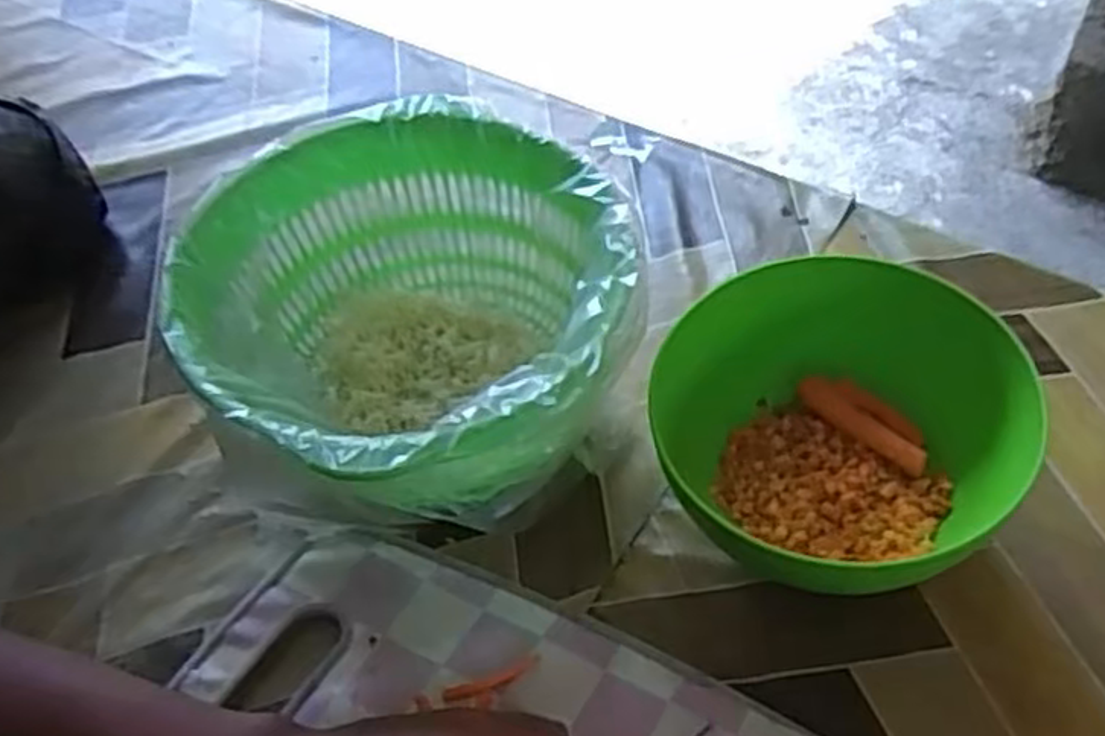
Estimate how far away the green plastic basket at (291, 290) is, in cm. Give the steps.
Endpoints: (158, 312), (648, 312)
Physical size ≈ 25.8 cm
Size in the image = 648 − 158 = 490 px
Focal length ≈ 1010 px
Distance = focal length × physical size ÷ size in the image = 1010 × 25.8 ÷ 490 = 53.2 cm
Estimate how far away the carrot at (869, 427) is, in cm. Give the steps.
Endpoints: (801, 380), (927, 462)
Physical size ≈ 8.2 cm
Size in the image = √((927 − 801)² + (462 − 380)²) = 150 px
Distance = focal length × physical size ÷ size in the image = 1010 × 8.2 ÷ 150 = 55.2 cm
